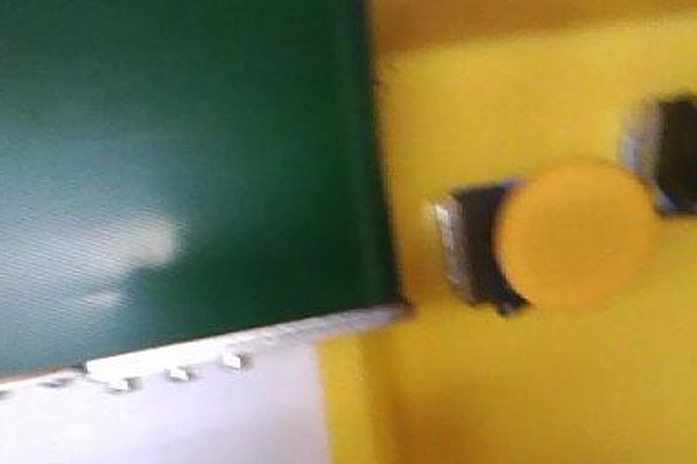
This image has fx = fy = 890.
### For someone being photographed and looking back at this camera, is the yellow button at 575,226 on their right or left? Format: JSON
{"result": "left"}

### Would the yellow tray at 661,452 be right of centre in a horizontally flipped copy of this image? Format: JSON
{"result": "no"}

